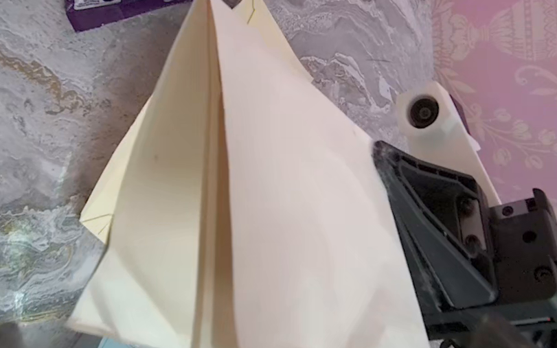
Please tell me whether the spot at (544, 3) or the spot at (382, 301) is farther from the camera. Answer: It's the spot at (544, 3).
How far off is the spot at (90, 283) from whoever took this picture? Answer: 282mm.
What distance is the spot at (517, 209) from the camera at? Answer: It's about 264mm away.
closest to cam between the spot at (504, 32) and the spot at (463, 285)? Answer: That's the spot at (463, 285).
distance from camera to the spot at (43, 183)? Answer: About 264mm from the camera.
